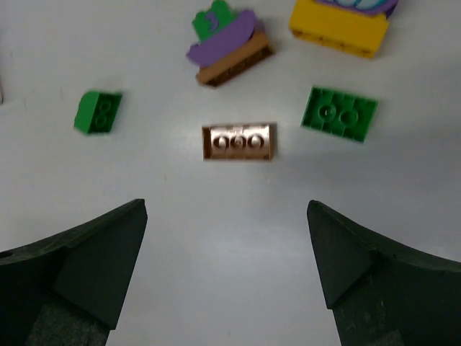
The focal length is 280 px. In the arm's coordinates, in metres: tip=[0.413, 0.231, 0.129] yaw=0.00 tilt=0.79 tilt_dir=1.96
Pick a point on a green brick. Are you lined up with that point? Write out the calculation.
Green brick: at (341, 114)
Spot straight below the gripper: (276, 174)
Offset right in the picture ≈ 0.053 m
Offset up in the picture ≈ 0.051 m
Picture right, in the arm's axes = (cos(yaw), sin(yaw)) = (cos(0.00), sin(0.00)) = (1.000, 0.000)
Picture up, in the arm's axes = (-sin(yaw), cos(yaw)) = (0.000, 1.000)
Move = offset right * picture right + offset up * picture up = 0.053 * (1.000, 0.000) + 0.051 * (0.000, 1.000) = (0.053, 0.051) m
New position = tip + move = (0.413, 0.231) + (0.053, 0.051) = (0.466, 0.282) m
Distance to move = sqrt(0.053^2 + 0.051^2) = 0.074 m
Lined up (within 0.02 m)? 0.074 >= 0.02, so no
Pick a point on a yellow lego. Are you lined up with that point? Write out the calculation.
Yellow lego: at (344, 30)
Spot straight below the gripper: (276, 174)
Offset right in the picture ≈ 0.052 m
Offset up in the picture ≈ 0.106 m
Picture right, in the arm's axes = (cos(yaw), sin(yaw)) = (cos(0.00), sin(0.00)) = (1.000, 0.000)
Picture up, in the arm's axes = (-sin(yaw), cos(yaw)) = (0.000, 1.000)
Move = offset right * picture right + offset up * picture up = 0.052 * (1.000, 0.000) + 0.106 * (0.000, 1.000) = (0.052, 0.106) m
New position = tip + move = (0.413, 0.231) + (0.052, 0.106) = (0.465, 0.337) m
Distance to move = sqrt(0.052^2 + 0.106^2) = 0.118 m
Lined up (within 0.02 m)? 0.118 >= 0.02, so no
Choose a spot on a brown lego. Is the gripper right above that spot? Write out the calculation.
Brown lego: at (256, 50)
Spot straight below the gripper: (276, 174)
Offset right in the picture ≈ -0.009 m
Offset up in the picture ≈ 0.099 m
Picture right, in the arm's axes = (cos(yaw), sin(yaw)) = (cos(0.00), sin(0.00)) = (1.000, 0.000)
Picture up, in the arm's axes = (-sin(yaw), cos(yaw)) = (0.000, 1.000)
Move = offset right * picture right + offset up * picture up = -0.009 * (1.000, 0.000) + 0.099 * (0.000, 1.000) = (-0.009, 0.099) m
New position = tip + move = (0.413, 0.231) + (-0.009, 0.099) = (0.404, 0.330) m
Distance to move = sqrt((-0.009)^2 + 0.099^2) = 0.099 m
Lined up (within 0.02 m)? 0.099 >= 0.02, so no
